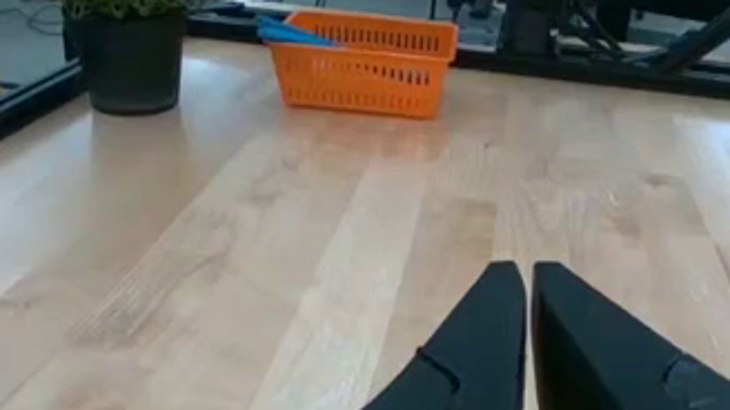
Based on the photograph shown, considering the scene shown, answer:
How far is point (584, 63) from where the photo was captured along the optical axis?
27.87 inches

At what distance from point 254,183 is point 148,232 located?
3.27 inches

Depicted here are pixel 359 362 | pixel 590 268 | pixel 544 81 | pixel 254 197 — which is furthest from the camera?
pixel 544 81

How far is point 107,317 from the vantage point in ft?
1.206

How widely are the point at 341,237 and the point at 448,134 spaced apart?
17.9cm

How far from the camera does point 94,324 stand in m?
0.362

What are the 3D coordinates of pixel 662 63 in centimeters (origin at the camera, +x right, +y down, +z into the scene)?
(30.3, -14.4, 69.6)

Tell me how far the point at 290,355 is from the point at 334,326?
0.029 m

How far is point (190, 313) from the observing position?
0.370 metres

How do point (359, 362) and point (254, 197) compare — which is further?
point (254, 197)

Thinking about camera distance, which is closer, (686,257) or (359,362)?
(359,362)

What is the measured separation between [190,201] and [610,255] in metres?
0.264

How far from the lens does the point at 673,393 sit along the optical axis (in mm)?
63

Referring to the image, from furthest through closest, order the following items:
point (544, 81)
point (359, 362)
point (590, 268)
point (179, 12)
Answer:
1. point (544, 81)
2. point (179, 12)
3. point (590, 268)
4. point (359, 362)

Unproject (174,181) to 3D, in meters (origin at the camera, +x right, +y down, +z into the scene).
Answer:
(-0.122, -0.016, 0.493)

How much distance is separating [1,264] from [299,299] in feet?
0.518

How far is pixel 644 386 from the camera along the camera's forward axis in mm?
65

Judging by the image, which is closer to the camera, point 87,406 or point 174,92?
point 87,406

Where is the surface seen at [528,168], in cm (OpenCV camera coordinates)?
(12.4, -2.8, 53.1)

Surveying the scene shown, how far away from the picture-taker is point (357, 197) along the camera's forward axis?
1.577 ft

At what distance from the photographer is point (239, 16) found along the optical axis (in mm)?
804

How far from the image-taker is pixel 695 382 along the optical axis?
2.57 inches

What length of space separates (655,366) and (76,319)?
1.119 feet
